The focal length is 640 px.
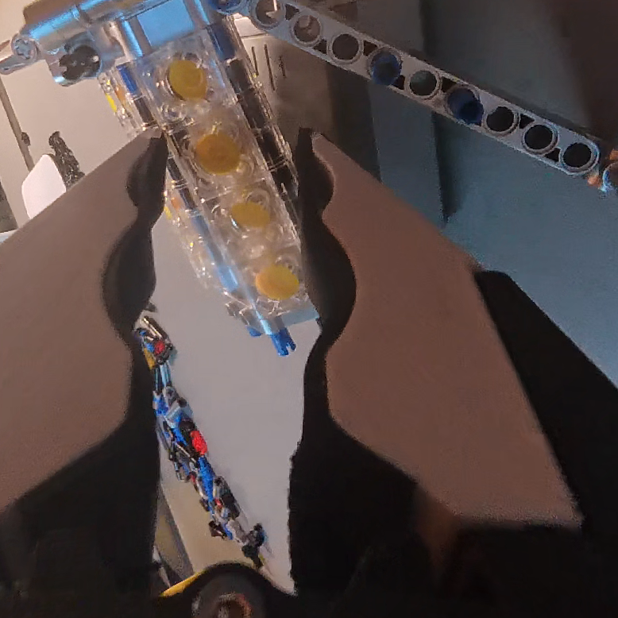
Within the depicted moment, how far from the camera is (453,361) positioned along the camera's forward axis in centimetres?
8.5

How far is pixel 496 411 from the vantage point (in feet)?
0.262

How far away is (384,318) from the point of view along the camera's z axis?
0.295 ft

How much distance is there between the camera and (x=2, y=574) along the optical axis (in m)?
0.064

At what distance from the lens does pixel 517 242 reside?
166 mm

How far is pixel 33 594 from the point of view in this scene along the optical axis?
0.058m

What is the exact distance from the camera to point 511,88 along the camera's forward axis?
147mm
